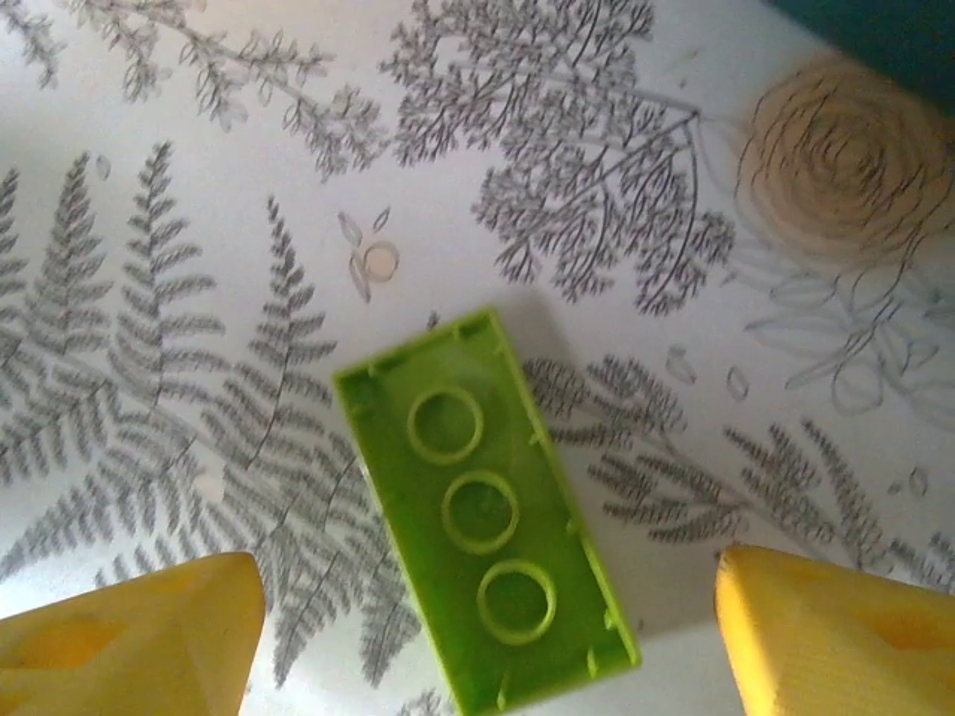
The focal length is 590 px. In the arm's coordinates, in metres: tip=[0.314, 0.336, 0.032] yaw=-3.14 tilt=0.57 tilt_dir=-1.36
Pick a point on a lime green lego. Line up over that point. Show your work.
Lime green lego: at (505, 573)
Spot straight below the gripper: (492, 571)
Gap right in the picture ≈ 0.002 m
Gap up in the picture ≈ 0.000 m
Picture right, in the arm's axes = (cos(yaw), sin(yaw)) = (cos(-3.14), sin(-3.14)) = (-1.000, -0.002)
Picture up, in the arm's axes = (-sin(yaw), cos(yaw)) = (0.002, -1.000)
Move = gap right × picture right + gap up × picture up = 0.002 × (-1.000, -0.002) + 0.000 × (0.002, -1.000) = (-0.002, 0.000) m
Goal = tip + move = (0.314, 0.336) + (-0.002, 0.000) = (0.312, 0.336) m
Length of the move = √((-0.002)² + 0.000²) = 0.002 m
Lined up already (within 0.02 m)? 0.002 < 0.02, so yes
